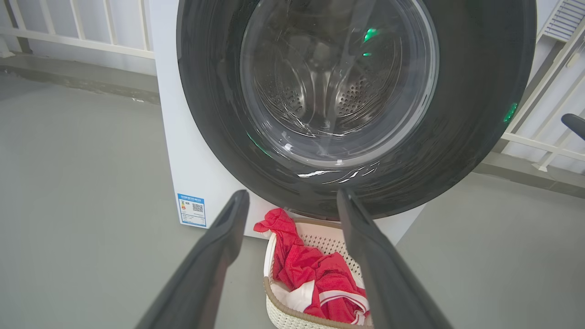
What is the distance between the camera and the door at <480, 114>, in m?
The distance between the lens and the door at <480, 114> is 0.32m.
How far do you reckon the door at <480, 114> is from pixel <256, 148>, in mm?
The distance separating the door at <480, 114> and pixel <256, 148> is roughly 375mm.
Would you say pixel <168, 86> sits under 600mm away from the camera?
Yes
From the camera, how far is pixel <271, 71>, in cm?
The distance from the camera to pixel <271, 71> is 42cm.
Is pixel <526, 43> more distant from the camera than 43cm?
No
